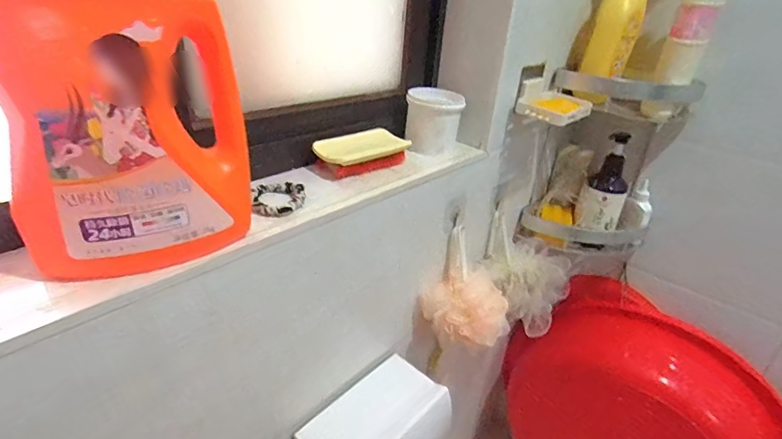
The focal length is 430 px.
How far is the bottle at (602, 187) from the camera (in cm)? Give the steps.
Edge pixels: (625, 132), (591, 230)
True span across the view ≈ 21.0 cm
Span in pixels = sqrt((625 - 591)^2 + (230 - 132)^2) = 104 px
Distance from the camera = focal length * true span / span in pixels = 430 * 21.0 / 104 = 86.8 cm
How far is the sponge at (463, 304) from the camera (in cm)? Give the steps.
Edge pixels: (419, 308), (508, 308)
True span across the view ≈ 14.8 cm
Span in pixels = 508 - 419 = 89 px
Distance from the camera = focal length * true span / span in pixels = 430 * 14.8 / 89 = 71.5 cm
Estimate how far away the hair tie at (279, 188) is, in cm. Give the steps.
Edge pixels: (251, 202), (306, 197)
True span across the view ≈ 6.1 cm
Span in pixels = sqrt((306 - 251)^2 + (202 - 197)^2) = 55 px
Distance from the camera = focal length * true span / span in pixels = 430 * 6.1 / 55 = 47.7 cm
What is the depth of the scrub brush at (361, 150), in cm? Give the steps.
Edge pixels: (319, 162), (411, 143)
True span across the view ≈ 13.0 cm
Span in pixels = sqrt((411 - 319)^2 + (162 - 143)^2) = 94 px
Distance from the camera = focal length * true span / span in pixels = 430 * 13.0 / 94 = 59.5 cm
